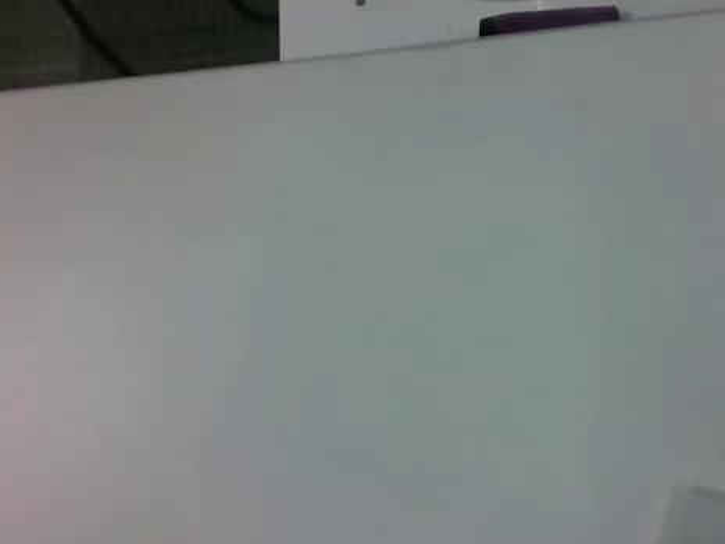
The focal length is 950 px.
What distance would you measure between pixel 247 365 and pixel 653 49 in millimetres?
121

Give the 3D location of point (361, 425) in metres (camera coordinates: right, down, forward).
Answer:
(0.000, 0.037, 0.225)

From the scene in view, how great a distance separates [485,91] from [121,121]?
0.094 metres

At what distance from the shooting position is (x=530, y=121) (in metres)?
0.225

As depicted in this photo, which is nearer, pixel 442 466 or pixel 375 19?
pixel 442 466

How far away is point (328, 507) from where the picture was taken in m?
0.225

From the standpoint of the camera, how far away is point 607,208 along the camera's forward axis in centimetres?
21.8

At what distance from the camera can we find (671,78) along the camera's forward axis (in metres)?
0.218

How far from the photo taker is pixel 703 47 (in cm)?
21.8

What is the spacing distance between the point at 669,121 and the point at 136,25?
1.097 metres

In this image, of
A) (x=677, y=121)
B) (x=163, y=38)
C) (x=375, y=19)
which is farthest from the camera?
(x=163, y=38)

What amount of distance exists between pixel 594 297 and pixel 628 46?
2.31 inches

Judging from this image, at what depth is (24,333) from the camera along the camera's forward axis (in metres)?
0.250

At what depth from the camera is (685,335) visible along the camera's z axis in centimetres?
21.1

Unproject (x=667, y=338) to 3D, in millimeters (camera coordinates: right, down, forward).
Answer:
(68, 15, 212)

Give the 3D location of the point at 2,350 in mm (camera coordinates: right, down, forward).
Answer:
(-94, 21, 251)

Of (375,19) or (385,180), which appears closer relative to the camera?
(385,180)

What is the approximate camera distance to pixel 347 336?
0.229 meters

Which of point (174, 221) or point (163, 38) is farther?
point (163, 38)

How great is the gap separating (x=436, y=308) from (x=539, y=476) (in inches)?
1.77

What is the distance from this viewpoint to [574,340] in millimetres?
216

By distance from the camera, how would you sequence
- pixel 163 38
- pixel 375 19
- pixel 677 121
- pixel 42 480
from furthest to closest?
1. pixel 163 38
2. pixel 375 19
3. pixel 42 480
4. pixel 677 121
